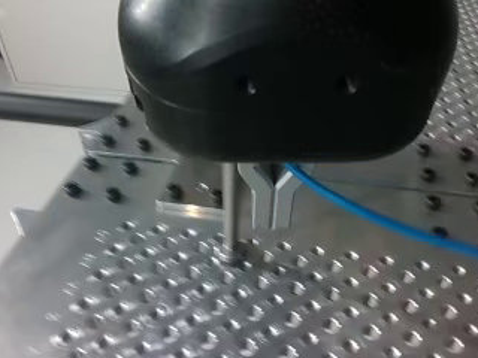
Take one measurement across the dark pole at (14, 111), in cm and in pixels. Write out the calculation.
True span ≈ 2.6 cm
Opposite edges: (13, 120), (16, 95)
Span in the image = √((16 − 13)² + (120 − 95)²) = 25 px
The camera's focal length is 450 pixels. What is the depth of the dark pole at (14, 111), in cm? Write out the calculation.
Depth = focal length × true span / span in the image = 450 × 2.6 / 25 = 46.8 cm
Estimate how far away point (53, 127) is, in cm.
165.1
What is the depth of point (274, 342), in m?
0.227
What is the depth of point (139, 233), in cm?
28.6
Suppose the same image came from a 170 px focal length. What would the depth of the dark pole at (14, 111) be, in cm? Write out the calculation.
Depth = focal length × true span / span in the image = 170 × 2.6 / 25 = 17.7 cm
